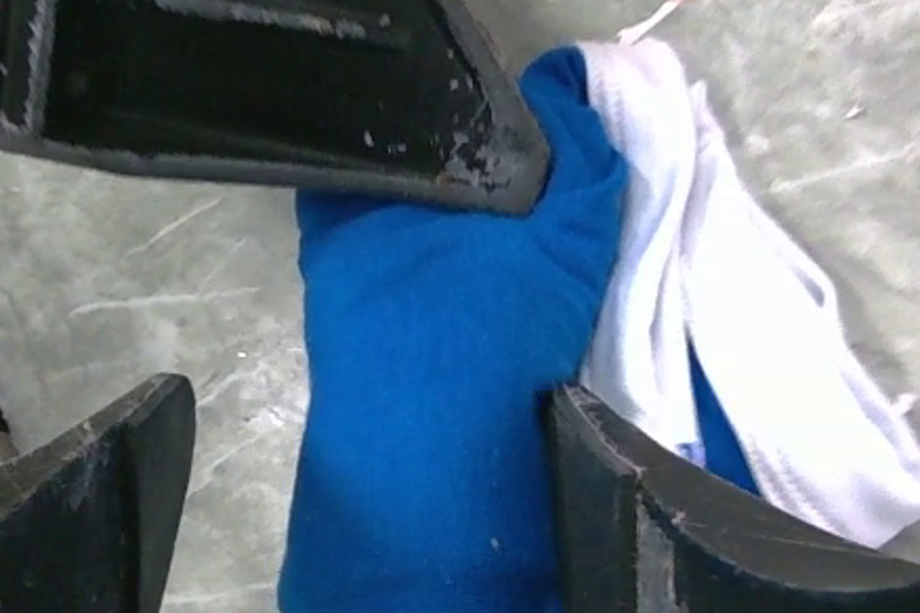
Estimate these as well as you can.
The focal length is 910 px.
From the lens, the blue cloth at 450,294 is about 5 inches away.
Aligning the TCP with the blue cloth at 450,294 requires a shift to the right.
